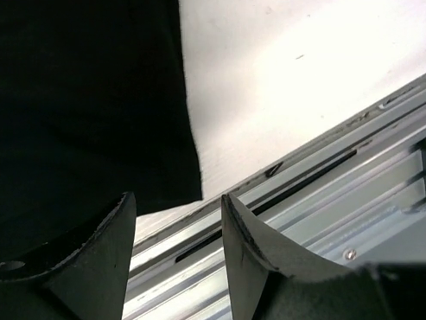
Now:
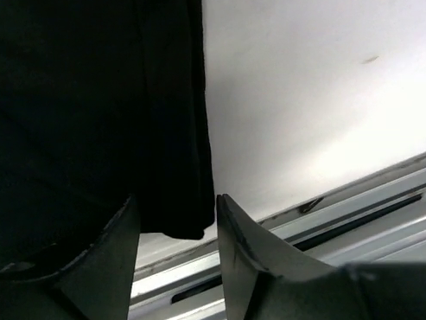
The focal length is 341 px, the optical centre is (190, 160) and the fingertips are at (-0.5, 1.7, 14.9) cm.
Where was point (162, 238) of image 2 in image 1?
[162, 211]
